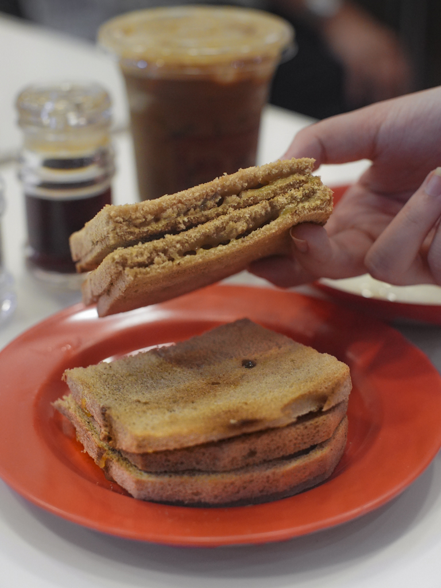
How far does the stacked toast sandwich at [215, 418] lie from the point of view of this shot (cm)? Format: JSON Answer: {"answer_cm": 30.6}
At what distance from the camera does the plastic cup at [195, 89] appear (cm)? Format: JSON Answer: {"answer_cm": 45.3}
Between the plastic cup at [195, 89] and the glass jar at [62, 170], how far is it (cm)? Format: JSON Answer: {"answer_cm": 7.8}
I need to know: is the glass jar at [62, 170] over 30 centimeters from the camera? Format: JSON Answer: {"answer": true}
